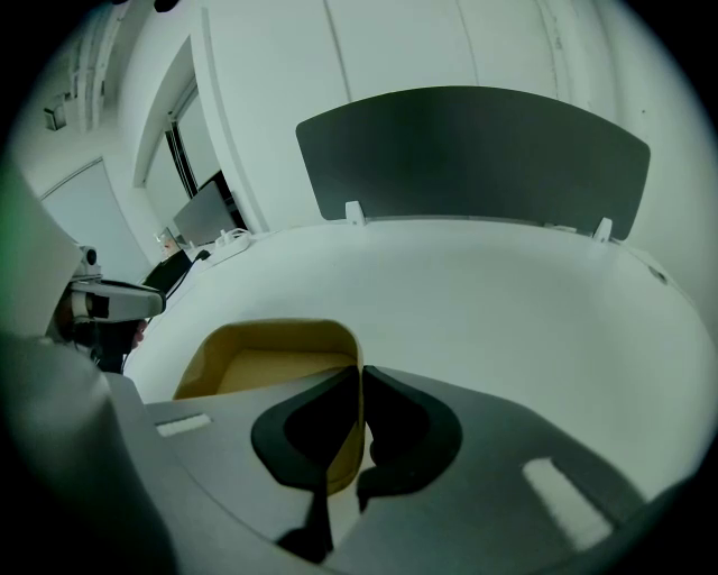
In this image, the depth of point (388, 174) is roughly 29.9 cm.
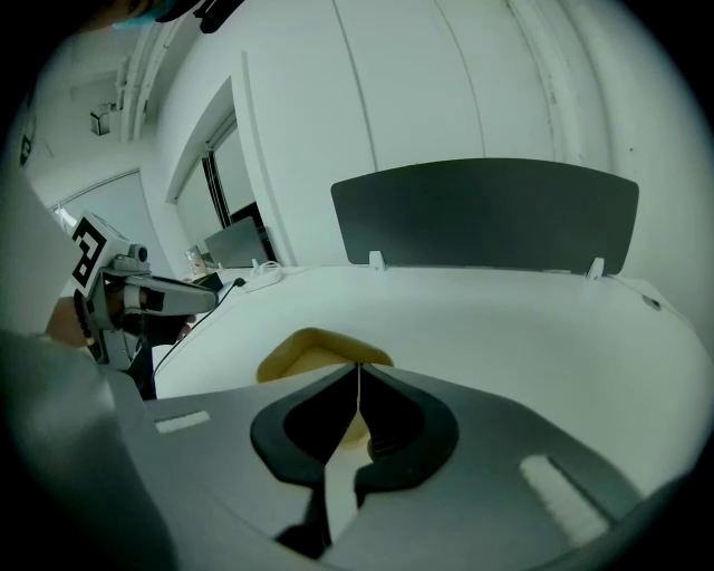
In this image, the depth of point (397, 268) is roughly 46.4 cm.
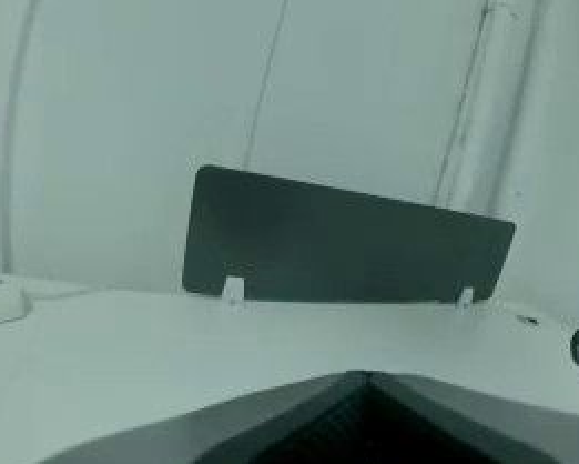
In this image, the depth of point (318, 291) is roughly 69.2 cm.
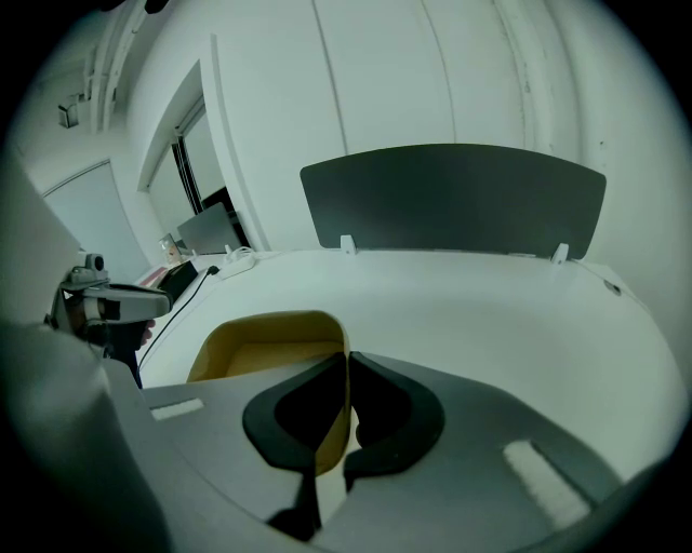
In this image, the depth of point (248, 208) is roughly 62.1 cm.
